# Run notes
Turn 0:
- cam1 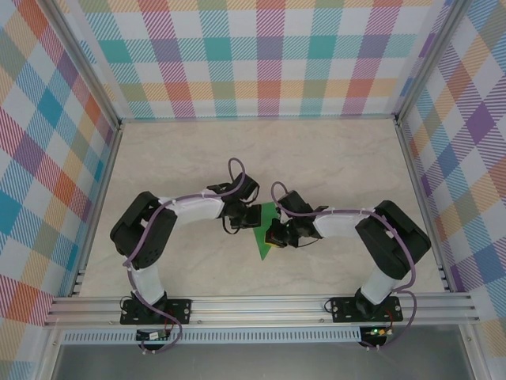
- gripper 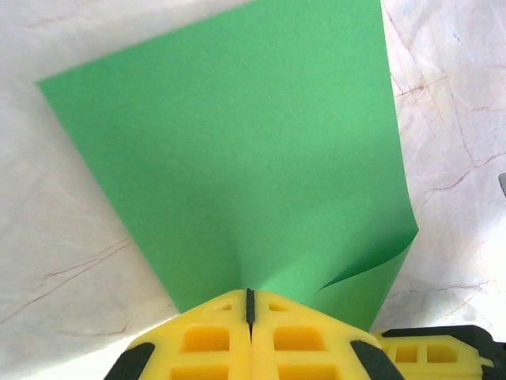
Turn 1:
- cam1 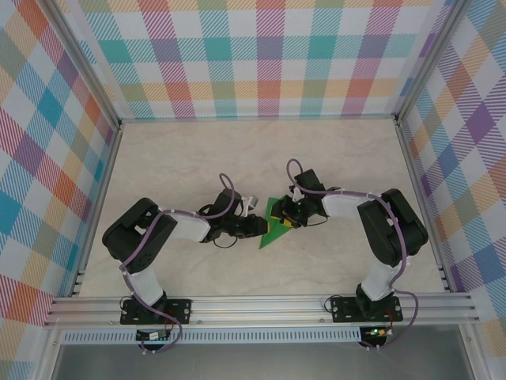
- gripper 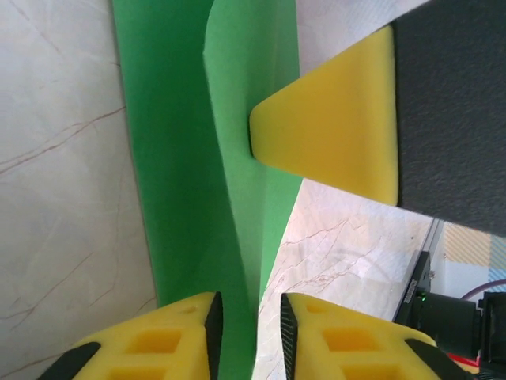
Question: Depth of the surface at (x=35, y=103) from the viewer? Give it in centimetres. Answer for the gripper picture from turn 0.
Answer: about 6.6 cm

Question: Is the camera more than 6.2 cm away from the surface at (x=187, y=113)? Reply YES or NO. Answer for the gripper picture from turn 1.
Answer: YES

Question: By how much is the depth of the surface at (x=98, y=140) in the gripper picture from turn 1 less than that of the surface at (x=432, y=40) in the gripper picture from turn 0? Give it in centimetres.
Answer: 3.2 cm

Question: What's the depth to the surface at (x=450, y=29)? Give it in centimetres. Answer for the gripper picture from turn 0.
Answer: about 11.2 cm

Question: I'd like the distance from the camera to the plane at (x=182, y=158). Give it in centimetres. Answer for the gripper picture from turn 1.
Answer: about 8.6 cm

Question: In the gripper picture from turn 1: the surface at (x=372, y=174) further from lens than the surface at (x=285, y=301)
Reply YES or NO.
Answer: NO

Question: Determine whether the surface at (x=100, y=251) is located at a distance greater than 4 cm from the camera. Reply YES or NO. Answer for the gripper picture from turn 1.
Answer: YES

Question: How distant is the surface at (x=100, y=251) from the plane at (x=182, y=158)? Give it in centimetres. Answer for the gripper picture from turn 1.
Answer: about 3.2 cm

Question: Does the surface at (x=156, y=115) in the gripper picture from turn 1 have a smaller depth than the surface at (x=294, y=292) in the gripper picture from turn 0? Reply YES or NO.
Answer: YES

